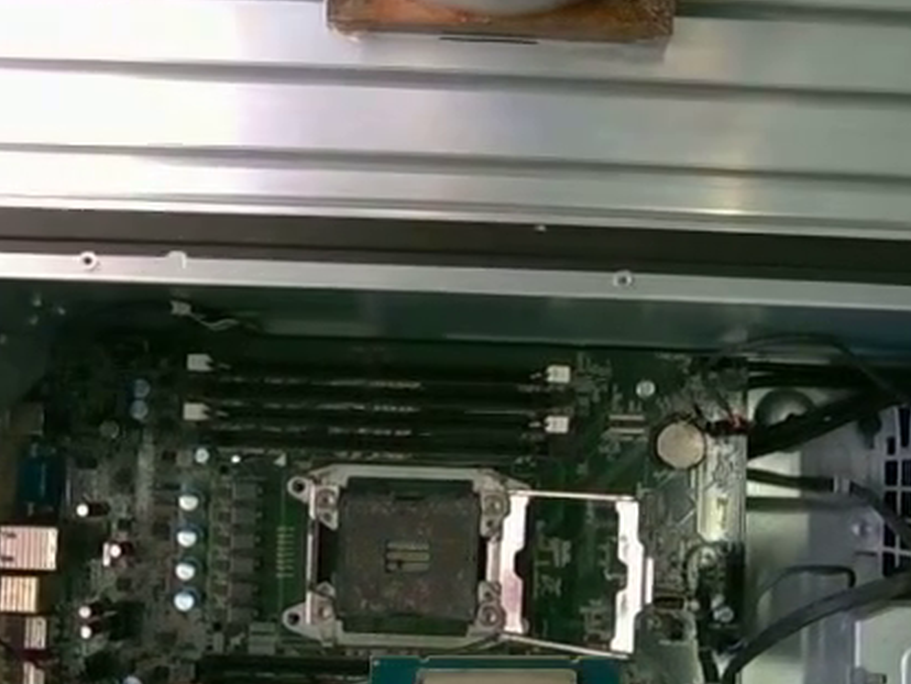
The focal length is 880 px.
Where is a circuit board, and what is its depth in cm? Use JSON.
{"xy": [293, 509], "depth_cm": 36.9}
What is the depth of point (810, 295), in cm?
22.4
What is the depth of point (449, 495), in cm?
36.9
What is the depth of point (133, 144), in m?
0.397
